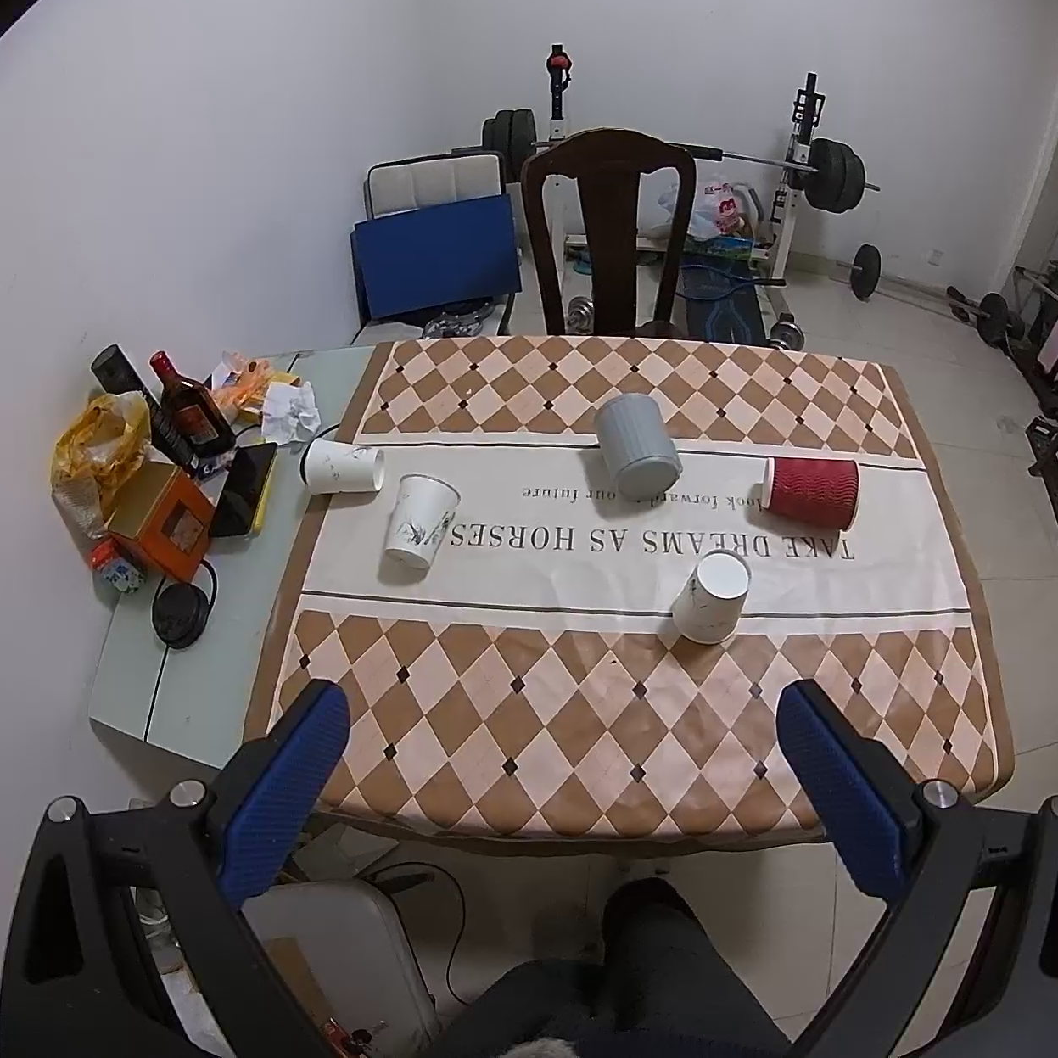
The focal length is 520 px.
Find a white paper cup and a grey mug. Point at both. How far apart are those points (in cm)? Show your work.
White paper cup: pixel (711, 596), depth ≈ 43.9 cm
Grey mug: pixel (637, 458), depth ≈ 53.5 cm
Difference in the image plane ≈ 14.2 cm
Depth difference = 53.5 - 43.9 = 9.6 cm
Distance = √(difference in the image plane² + depth difference²) = √(14.2² + 9.6²) = 17.1 cm
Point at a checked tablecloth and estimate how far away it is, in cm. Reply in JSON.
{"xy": [556, 719], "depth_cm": 46.4}
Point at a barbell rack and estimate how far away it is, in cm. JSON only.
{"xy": [811, 168], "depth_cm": 146.2}
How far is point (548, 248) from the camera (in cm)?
106.3
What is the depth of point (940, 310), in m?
2.077
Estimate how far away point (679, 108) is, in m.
1.605
